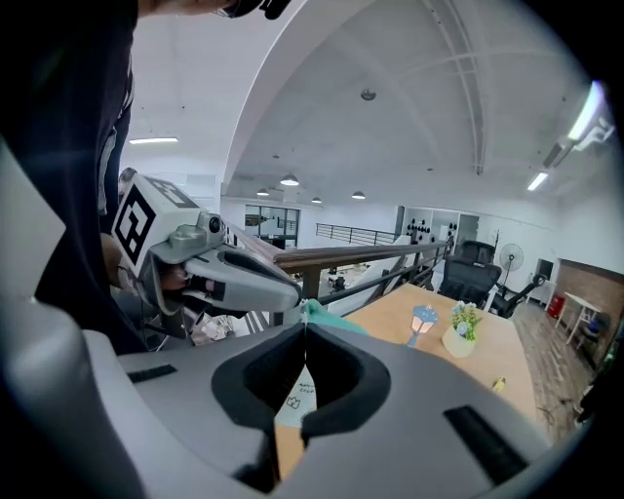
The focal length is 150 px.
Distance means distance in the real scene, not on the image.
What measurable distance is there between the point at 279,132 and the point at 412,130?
121.65 inches

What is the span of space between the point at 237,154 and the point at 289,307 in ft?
8.369

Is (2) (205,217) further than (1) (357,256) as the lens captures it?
No

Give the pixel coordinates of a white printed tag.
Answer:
(297, 394)

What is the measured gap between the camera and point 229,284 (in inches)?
4.19

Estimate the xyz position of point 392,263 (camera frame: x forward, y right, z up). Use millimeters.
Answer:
(3915, 2379, -355)

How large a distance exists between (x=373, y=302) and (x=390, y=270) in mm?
3674

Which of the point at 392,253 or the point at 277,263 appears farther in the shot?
the point at 392,253

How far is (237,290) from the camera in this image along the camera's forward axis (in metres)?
0.109

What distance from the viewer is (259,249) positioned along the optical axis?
56.7 centimetres

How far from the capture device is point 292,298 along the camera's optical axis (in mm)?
128

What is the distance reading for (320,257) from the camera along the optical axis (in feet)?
1.777

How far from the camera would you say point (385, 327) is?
0.496 m

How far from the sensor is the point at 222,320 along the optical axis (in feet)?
3.268

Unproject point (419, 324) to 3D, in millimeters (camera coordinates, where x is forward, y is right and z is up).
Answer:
(311, 289, -192)

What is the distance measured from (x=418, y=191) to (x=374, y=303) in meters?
5.474

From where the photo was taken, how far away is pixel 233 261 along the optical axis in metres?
0.162

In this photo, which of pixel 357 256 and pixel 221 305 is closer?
pixel 221 305
